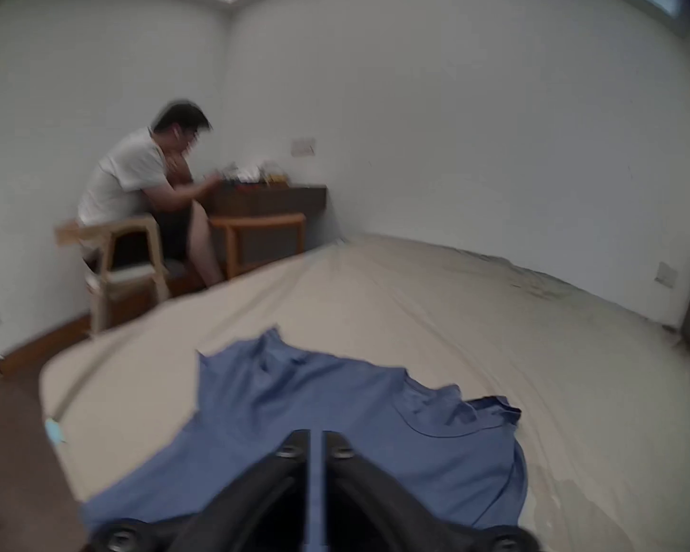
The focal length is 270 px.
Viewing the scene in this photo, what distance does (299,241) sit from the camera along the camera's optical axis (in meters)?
1.279

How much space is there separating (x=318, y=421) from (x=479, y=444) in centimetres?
20.8

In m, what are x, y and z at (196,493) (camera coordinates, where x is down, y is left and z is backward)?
(0.208, 0.142, -0.177)

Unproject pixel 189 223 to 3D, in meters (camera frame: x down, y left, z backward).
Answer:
(-0.239, 0.645, -1.008)

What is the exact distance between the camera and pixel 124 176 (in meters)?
0.770

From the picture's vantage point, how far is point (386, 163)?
134.6 cm

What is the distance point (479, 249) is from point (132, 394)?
1.402m

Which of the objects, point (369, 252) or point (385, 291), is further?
point (369, 252)

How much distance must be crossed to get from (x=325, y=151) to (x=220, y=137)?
37.04 inches

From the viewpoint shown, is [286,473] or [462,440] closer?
[286,473]

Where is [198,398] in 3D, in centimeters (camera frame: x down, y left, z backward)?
(15.9, 19.4, -29.8)

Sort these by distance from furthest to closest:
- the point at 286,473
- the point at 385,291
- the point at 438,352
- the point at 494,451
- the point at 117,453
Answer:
the point at 385,291 → the point at 438,352 → the point at 494,451 → the point at 117,453 → the point at 286,473

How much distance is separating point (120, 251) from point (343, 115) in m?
1.290

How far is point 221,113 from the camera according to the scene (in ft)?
5.640

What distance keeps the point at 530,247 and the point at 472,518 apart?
127.0 centimetres

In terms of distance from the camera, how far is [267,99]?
1537 mm

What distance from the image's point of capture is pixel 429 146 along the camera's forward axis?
1.221m

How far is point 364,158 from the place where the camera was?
54.83 inches

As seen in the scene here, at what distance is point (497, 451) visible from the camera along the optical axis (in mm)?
255

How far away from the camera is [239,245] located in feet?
3.418

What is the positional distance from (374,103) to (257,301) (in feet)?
4.089

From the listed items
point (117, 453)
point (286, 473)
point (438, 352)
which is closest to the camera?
point (286, 473)

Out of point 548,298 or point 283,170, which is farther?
point 283,170
